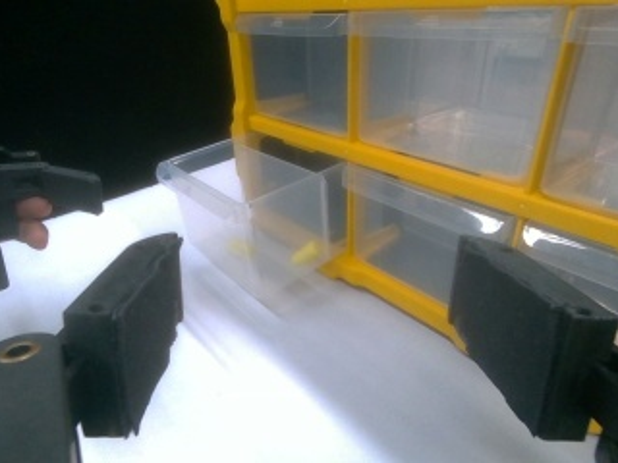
The point at (246, 130) has a depth from the camera of 37.8 cm.
Along the camera's viewing axis, the point at (522, 305) is 7.8 cm out.
Along the camera's viewing axis, the point at (501, 357) is 8.4 cm out.
Of the point at (568, 296) and the point at (58, 193), the one with the larger depth is the point at (58, 193).
Taking depth into account, the point at (178, 213) and the point at (501, 357) are 43.8 cm apart.
Relative to the camera, the point at (178, 213) is deeper than the point at (562, 398) by 40.5 cm.
